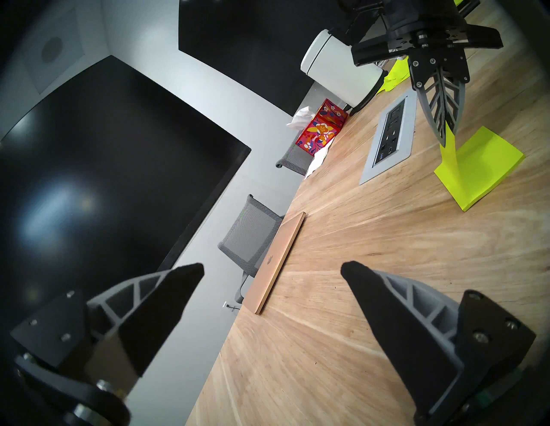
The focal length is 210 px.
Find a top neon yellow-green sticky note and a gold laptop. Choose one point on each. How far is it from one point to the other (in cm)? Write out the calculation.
Top neon yellow-green sticky note: pixel (470, 170), depth ≈ 16.8 cm
Gold laptop: pixel (256, 300), depth ≈ 52.7 cm
Gap in the image plane ≈ 35.3 cm
Depth gap = 52.7 - 16.8 = 35.9 cm
Straight-line distance = √(gap in the image plane² + depth gap²) = √(35.3² + 35.9²) = 50.3 cm
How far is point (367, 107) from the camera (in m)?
0.647
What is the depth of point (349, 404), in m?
0.158
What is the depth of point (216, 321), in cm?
220.8
